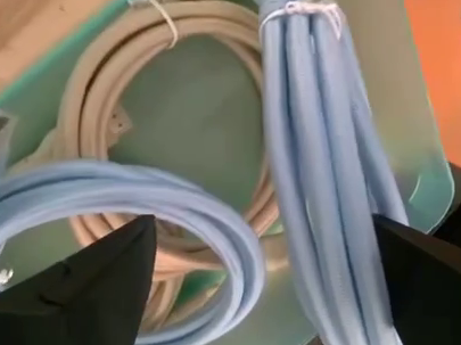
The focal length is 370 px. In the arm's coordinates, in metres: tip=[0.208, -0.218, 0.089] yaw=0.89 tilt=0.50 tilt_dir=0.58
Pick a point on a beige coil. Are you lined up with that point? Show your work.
Beige coil: at (120, 56)
Where the gripper would land: (258, 226)
Offset right in the image ≈ -0.021 m
Offset up in the image ≈ 0.040 m
Image right, in the arm's axes = (cos(yaw), sin(yaw)) = (cos(0.89), sin(0.89)) = (0.629, 0.777)
Image up, in the arm's axes = (-sin(yaw), cos(yaw)) = (-0.777, 0.629)
Move = offset right · image right + offset up · image up = -0.021 · (0.629, 0.777) + 0.040 · (-0.777, 0.629) = (-0.044, 0.009) m
Target = tip + move = (0.208, -0.218) + (-0.044, 0.009) = (0.164, -0.209) m
Distance to move = √((-0.044)² + 0.009²) = 0.045 m
Lined up (within 0.02 m)? 0.045 ≥ 0.02, so no
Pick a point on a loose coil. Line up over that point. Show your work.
Loose coil: at (142, 191)
Where the gripper would land: (258, 226)
Offset right in the image ≈ -0.025 m
Offset up in the image ≈ 0.000 m
Image right, in the arm's axes = (cos(yaw), sin(yaw)) = (cos(0.89), sin(0.89)) = (0.629, 0.777)
Image up, in the arm's axes = (-sin(yaw), cos(yaw)) = (-0.777, 0.629)
Move = offset right · image right + offset up · image up = -0.025 · (0.629, 0.777) + 0.000 · (-0.777, 0.629) = (-0.016, -0.019) m
Target = tip + move = (0.208, -0.218) + (-0.016, -0.019) = (0.192, -0.237) m
Distance to move = √((-0.016)² + (-0.019)²) = 0.025 m
Lined up to begin with (within 0.02 m)? 0.025 ≥ 0.02, so no
